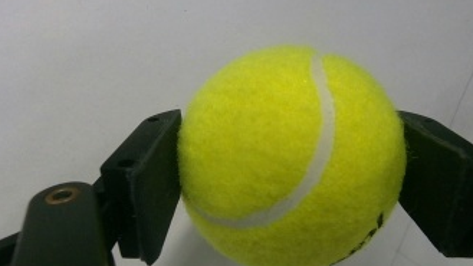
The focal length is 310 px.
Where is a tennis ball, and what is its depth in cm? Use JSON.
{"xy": [292, 145], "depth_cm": 7.7}
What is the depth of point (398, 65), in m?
0.204
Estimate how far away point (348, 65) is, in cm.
8.9
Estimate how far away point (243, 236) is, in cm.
8.5
